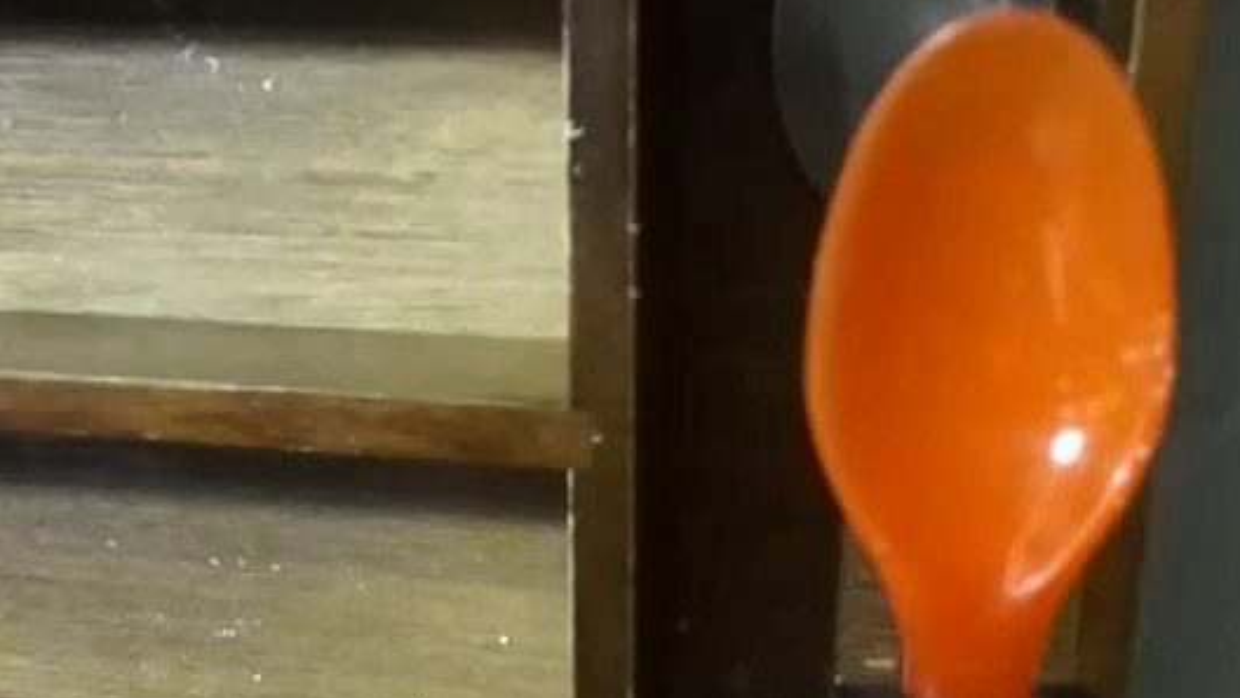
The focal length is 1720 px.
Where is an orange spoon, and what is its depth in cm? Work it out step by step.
Pixel: (994, 278)
Endpoints: (824, 464), (1118, 514)
Size in pixels = √((1118 - 824)² + (514 - 464)²) = 298 px
True size ≈ 2.7 cm
Distance from the camera = focal length · true size / size in pixels = 1720 · 2.7 / 298 = 15.6 cm
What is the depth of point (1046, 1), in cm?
23.2
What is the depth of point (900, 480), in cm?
15.9
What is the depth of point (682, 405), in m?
0.275
